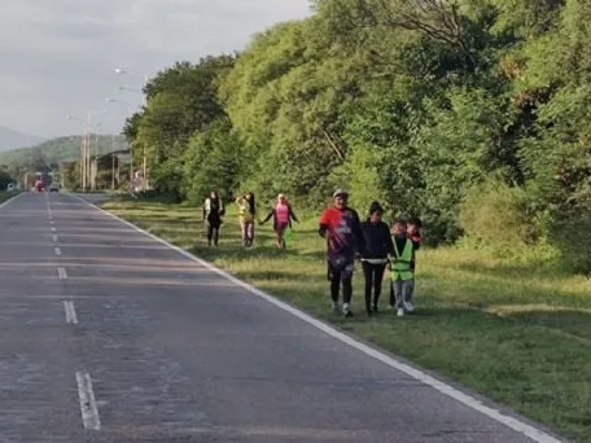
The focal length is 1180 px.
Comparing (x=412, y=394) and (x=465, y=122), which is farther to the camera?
(x=465, y=122)

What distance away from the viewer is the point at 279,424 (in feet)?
29.2

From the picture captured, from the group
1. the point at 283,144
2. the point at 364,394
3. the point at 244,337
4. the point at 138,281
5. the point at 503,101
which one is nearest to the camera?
the point at 364,394

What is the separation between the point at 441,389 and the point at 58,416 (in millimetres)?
3484

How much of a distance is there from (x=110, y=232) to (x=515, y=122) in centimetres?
1584

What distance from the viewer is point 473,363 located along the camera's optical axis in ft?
39.9

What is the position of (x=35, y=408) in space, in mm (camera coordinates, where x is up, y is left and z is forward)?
(-1478, 2051, 9365)

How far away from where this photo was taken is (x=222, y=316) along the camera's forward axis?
16116 millimetres

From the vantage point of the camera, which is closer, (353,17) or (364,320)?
(364,320)

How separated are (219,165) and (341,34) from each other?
30745 mm

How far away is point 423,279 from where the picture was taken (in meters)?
22.6

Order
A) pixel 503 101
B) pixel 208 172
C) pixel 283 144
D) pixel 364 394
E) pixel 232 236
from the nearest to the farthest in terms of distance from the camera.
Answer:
pixel 364 394
pixel 503 101
pixel 232 236
pixel 283 144
pixel 208 172

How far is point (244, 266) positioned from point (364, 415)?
15.8 m

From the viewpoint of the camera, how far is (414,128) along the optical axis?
36.3m

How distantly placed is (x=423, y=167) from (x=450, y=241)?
245 centimetres

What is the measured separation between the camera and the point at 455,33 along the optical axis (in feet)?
119

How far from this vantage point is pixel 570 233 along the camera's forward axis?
25337 millimetres

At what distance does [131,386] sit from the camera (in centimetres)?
1047

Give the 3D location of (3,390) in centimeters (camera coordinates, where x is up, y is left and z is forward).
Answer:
(-145, 250, 1017)

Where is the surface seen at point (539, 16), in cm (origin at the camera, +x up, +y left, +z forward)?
(505, -601, 2910)

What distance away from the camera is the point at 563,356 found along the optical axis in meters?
12.7

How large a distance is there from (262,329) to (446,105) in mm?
21458

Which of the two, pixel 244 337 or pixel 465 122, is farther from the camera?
pixel 465 122
